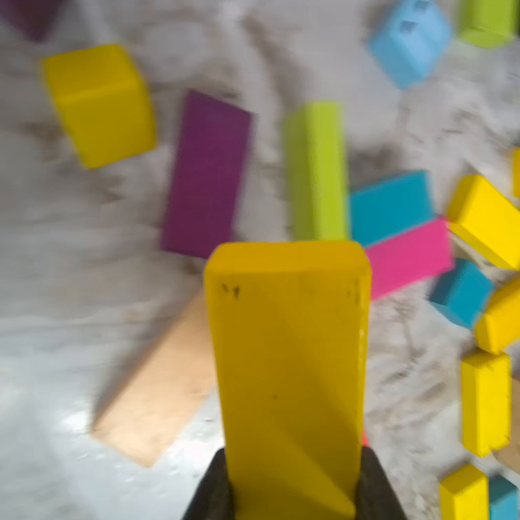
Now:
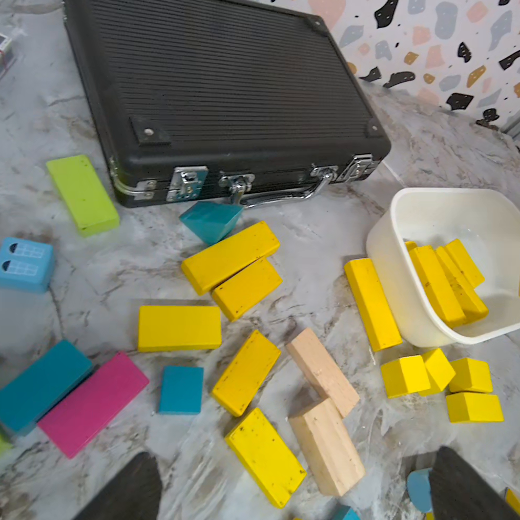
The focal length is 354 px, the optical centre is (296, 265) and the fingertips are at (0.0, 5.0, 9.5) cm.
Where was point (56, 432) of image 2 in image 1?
[376, 266]
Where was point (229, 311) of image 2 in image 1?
out of view
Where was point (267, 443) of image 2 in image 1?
[500, 395]
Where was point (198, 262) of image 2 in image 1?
out of view
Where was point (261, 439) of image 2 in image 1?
[498, 388]
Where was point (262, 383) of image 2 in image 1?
out of view
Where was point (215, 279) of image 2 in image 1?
out of view
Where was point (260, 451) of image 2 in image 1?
[492, 399]
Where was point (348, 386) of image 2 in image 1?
out of view
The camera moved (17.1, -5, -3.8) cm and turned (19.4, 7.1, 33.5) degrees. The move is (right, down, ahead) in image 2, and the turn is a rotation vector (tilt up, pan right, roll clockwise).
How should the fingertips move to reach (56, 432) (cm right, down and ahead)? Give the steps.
Same point in image 1: (376, 266)
Lens distortion: small
Without the rotation = (376, 266) rotated by (-19.4, -7.1, -33.5) degrees = (357, 349)
Disparity in x = 357 − 56 = 301 px
Pixels from centre = 357 − 296 = 61 px
Depth = (focal length × move right − pixels from centre × move ahead) / disparity = (354 × 17.1 − 61 × (-3.8)) / 301 = (6053.4 − (-231.8)) / 301 = 6285.2 / 301 = 20.9 cm
Right of the camera ≈ -14.2 cm
Down from the camera ≈ 9.2 cm
From the fingertips = (right, down, depth) − fingertips = (-14.2, 9.2, 20.9) − (0.0, 5.0, 9.5) = (-14.2, 4.2, 11.4) cm
If I closed now, would that point be between the fingertips? no
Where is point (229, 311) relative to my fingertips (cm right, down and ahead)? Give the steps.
Same point in image 1: out of view, so can't triangulate
Estimated depth ≈ 29.3 cm
Right of the camera ≈ -5.5 cm
Down from the camera ≈ 3.5 cm
From the fingertips = (right, down, depth) − fingertips = (-5.5, 3.5, 29.3) − (0.0, 5.0, 9.5) = (-5.5, -1.5, 19.8) cm
If I closed now, would that point be between the fingertips? no
